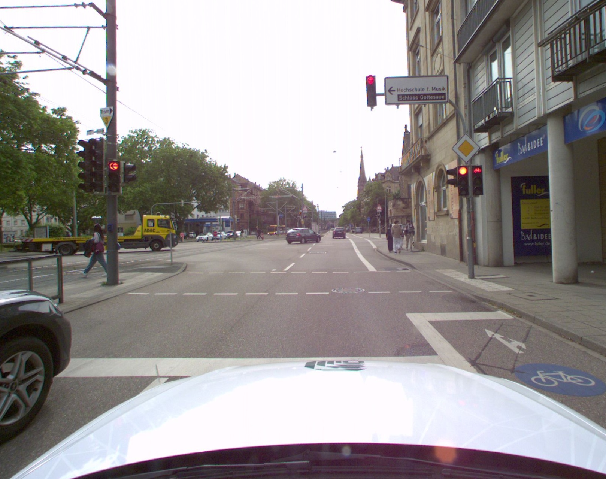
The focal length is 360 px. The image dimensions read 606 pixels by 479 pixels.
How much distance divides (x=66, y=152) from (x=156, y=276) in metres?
35.6

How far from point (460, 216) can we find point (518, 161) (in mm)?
2678

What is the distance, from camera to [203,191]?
241ft

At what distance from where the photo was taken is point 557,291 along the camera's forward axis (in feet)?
22.8

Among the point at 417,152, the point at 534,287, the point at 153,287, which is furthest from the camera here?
the point at 417,152

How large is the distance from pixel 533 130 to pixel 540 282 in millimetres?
3882

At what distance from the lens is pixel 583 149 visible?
11.4 m

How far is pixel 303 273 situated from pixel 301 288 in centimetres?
287

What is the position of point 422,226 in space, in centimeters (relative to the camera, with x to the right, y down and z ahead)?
(693, -74, 2052)

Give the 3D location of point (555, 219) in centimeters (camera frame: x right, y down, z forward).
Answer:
(589, -45, 806)

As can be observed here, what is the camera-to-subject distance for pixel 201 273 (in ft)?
41.0

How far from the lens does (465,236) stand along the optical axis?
12.8 m

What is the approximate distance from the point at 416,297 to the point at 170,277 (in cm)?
759

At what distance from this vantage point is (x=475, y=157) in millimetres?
12021

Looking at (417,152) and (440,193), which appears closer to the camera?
(440,193)

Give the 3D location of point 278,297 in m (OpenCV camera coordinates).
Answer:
(-0.50, 1.19, 7.74)

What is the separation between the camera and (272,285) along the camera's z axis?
9434 millimetres

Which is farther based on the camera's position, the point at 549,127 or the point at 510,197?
the point at 510,197

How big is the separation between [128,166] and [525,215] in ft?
40.2

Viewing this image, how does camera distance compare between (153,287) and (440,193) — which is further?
(440,193)

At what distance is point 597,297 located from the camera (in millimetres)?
6299

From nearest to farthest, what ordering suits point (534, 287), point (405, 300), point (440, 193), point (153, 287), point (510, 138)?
point (405, 300) < point (534, 287) < point (153, 287) < point (510, 138) < point (440, 193)

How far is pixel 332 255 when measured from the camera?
66.9 ft
